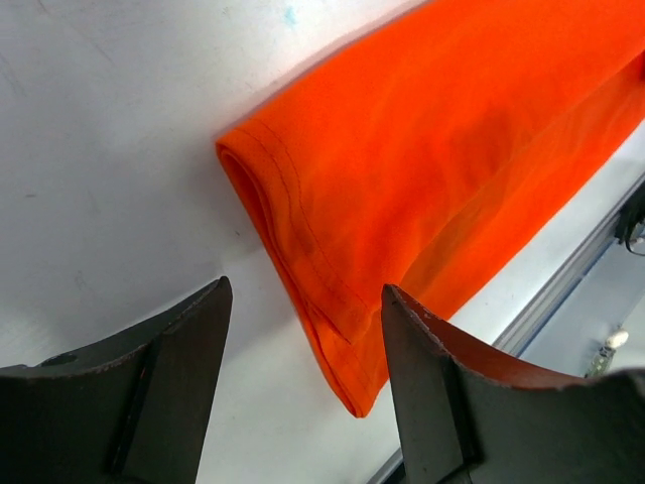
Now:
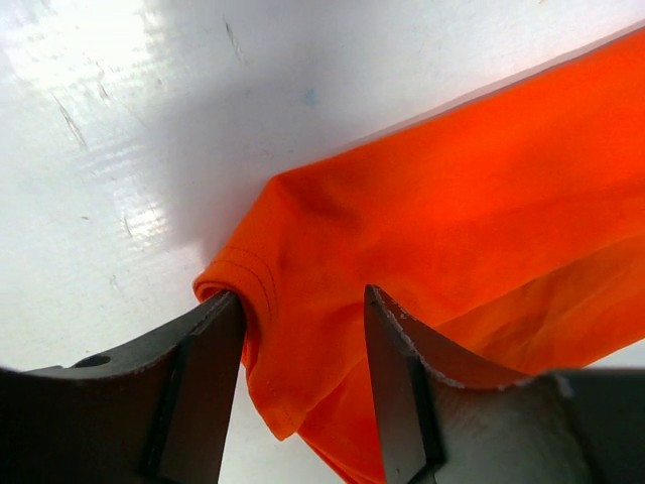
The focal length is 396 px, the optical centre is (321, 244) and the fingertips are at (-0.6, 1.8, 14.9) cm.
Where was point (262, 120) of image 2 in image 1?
[243, 45]
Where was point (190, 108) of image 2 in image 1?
[163, 31]
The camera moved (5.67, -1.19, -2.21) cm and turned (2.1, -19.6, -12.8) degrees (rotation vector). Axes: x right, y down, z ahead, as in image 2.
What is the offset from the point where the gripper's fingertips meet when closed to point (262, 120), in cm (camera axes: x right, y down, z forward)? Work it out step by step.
Same point in image 1: (243, 45)
Lens distortion: small
Without the rotation = (243, 45) rotated by (-2.1, 19.6, 12.8) degrees = (423, 64)
Parallax in x = 423 - 262 = 161 px
Pixels from centre = 423 - 321 = 102 px
Depth = (focal length * move right - pixels from centre * move ahead) / parallax = (396 * 5.67 - 102 * (-2.21)) / 161 = (2245.32 - (-225.42)) / 161 = 2470.74 / 161 = 15.3 cm
Right of the camera = (x - centre x) * depth / focal length = (262 - 321) * 15.3 / 396 = -2.3 cm
Down from the camera = (y - centre y) * depth / focal length = (120 - 244) * 15.3 / 396 = -4.8 cm
From the fingertips = (right, down, depth) - fingertips = (-2.3, -4.8, 15.3) - (-0.6, 1.8, 14.9) = (-1.7, -6.6, 0.4) cm
If I closed now, would that point be between the fingertips? no
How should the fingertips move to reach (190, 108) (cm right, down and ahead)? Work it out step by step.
Same point in image 1: (163, 31)
Lens distortion: small
Without the rotation = (163, 31) rotated by (-2.1, 19.6, 12.8) degrees = (351, 47)
Parallax in x = 351 - 190 = 161 px
Pixels from centre = 351 - 321 = 30 px
Depth = (focal length * move right - pixels from centre * move ahead) / parallax = (396 * 5.67 - 30 * (-2.21)) / 161 = (2245.32 - (-66.3)) / 161 = 2311.62 / 161 = 14.4 cm
Right of the camera = (x - centre x) * depth / focal length = (190 - 321) * 14.4 / 396 = -4.8 cm
Down from the camera = (y - centre y) * depth / focal length = (108 - 244) * 14.4 / 396 = -4.9 cm
From the fingertips = (right, down, depth) - fingertips = (-4.8, -4.9, 14.4) - (-0.6, 1.8, 14.9) = (-4.2, -6.7, -0.5) cm
If I closed now, would that point be between the fingertips? no
